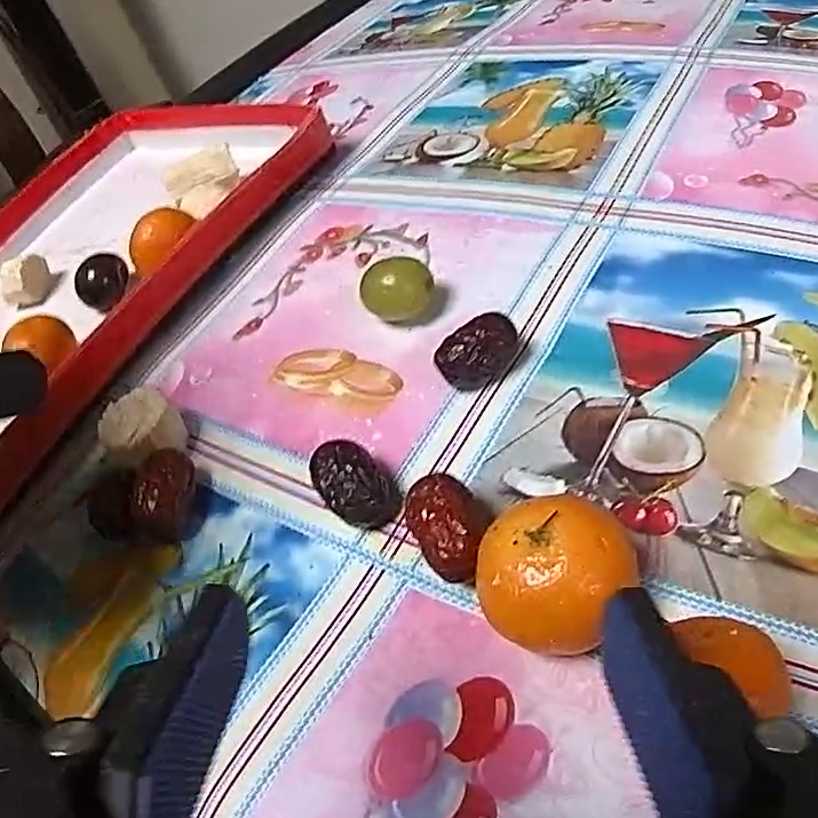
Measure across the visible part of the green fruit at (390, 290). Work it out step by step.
Real size ≈ 2.6 cm
Opposite edges: (359, 290), (433, 290)
Size in the image = 433 - 359 = 74 px
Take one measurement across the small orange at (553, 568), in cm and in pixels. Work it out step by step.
Real size ≈ 3.4 cm
Opposite edges: (509, 639), (594, 505)
Size in the image = sqrt((594 - 509)^2 + (639 - 505)^2) = 159 px
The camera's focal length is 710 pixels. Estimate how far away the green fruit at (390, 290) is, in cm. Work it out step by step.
Distance from the camera = focal length * real size / size in the image = 710 * 2.6 / 74 = 24.9 cm
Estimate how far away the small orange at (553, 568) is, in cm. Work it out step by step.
Distance from the camera = focal length * real size / size in the image = 710 * 3.4 / 159 = 15.2 cm
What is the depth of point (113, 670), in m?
0.19
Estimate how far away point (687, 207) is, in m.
0.25
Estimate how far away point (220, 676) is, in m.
0.10
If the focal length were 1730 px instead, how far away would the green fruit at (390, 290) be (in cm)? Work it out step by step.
Distance from the camera = focal length * real size / size in the image = 1730 * 2.6 / 74 = 60.8 cm
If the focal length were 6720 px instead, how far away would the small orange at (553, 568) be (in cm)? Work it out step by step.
Distance from the camera = focal length * real size / size in the image = 6720 * 3.4 / 159 = 143.7 cm
